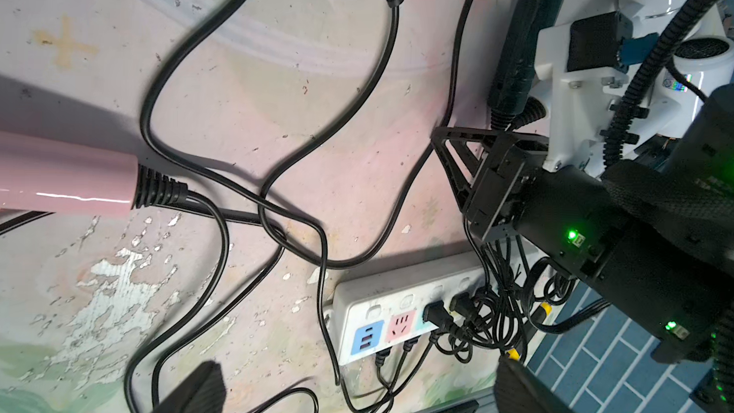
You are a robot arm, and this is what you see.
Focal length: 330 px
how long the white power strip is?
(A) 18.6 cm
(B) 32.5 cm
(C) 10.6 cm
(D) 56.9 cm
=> A
